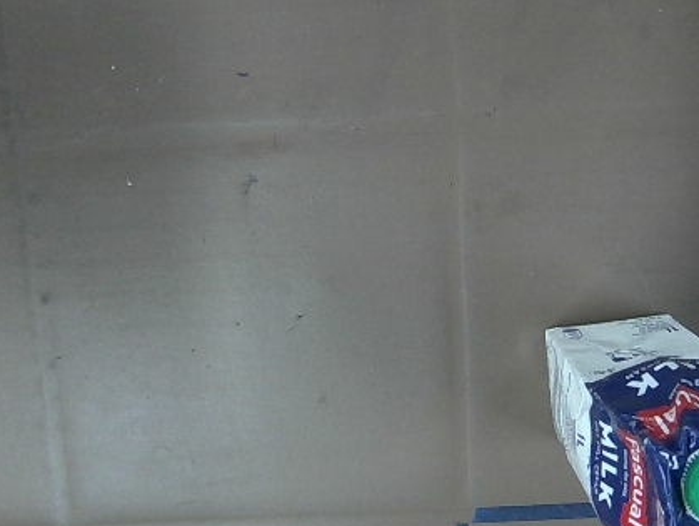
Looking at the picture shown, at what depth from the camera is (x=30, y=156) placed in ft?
1.51

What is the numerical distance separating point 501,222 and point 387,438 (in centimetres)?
14.7

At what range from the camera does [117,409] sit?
478 mm

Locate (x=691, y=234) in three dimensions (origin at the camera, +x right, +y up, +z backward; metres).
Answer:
(0.198, 0.017, -0.435)

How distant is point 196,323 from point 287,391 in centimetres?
6.8

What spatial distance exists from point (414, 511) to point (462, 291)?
5.54 inches

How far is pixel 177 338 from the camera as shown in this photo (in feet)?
1.54

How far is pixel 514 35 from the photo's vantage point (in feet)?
1.41

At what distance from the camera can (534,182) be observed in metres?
0.44

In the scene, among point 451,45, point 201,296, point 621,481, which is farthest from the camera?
point 201,296

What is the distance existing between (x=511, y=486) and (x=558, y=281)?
0.13m

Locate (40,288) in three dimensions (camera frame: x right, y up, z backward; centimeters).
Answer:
(-18.0, -1.5, -47.2)

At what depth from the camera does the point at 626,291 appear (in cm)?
44.3

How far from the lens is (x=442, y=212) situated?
446 mm

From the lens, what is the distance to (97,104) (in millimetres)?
454

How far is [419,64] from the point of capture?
0.43m

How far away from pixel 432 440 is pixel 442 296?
8.9 centimetres

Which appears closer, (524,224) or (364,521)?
(524,224)

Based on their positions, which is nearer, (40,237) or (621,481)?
(621,481)

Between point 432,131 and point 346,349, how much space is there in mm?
138

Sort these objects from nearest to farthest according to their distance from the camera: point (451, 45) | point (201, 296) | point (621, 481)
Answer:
point (621, 481) < point (451, 45) < point (201, 296)

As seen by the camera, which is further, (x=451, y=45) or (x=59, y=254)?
(x=59, y=254)

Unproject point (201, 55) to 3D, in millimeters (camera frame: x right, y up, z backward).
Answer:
(-82, 116, -446)
